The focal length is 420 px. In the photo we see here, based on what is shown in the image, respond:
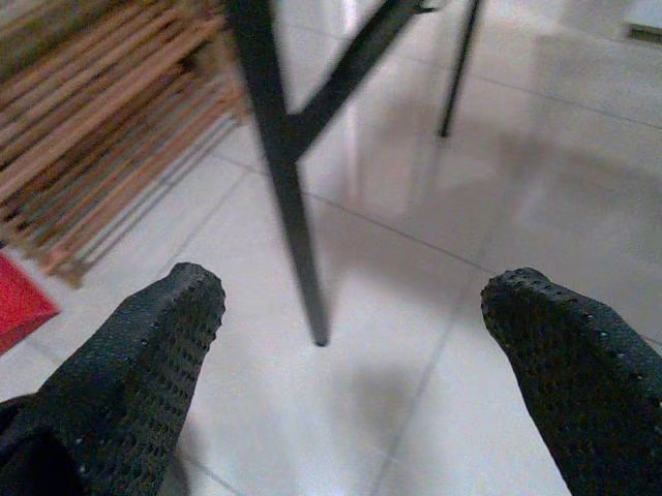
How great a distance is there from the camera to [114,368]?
61mm

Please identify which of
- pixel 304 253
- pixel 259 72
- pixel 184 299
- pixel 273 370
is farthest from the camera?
pixel 273 370

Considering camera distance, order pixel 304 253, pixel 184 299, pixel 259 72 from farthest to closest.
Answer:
pixel 304 253 → pixel 259 72 → pixel 184 299

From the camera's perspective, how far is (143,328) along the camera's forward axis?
0.224ft

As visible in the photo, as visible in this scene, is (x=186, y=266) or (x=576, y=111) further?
(x=576, y=111)

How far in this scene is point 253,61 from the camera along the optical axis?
262 millimetres

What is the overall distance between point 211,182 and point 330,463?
0.613 metres

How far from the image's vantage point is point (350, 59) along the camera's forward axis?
1.218ft

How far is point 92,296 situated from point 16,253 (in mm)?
220

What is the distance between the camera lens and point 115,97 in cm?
71.3

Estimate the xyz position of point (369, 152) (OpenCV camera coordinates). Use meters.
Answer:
(0.084, -0.199, 0.919)

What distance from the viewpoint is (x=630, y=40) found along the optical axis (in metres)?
1.004

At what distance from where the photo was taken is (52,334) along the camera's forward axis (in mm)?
783

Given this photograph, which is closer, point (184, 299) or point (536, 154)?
point (184, 299)

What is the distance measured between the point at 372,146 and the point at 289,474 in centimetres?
65.6

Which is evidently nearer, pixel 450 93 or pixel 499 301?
pixel 499 301

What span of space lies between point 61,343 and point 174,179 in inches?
15.71

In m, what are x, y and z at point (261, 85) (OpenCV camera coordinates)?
(-0.047, -0.105, 0.278)

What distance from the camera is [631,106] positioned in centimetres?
91.2

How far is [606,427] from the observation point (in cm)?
6.5

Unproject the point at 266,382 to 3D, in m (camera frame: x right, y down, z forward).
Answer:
(-0.108, 0.232, 0.696)

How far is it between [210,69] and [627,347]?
1.132 meters

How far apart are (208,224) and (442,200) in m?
0.483
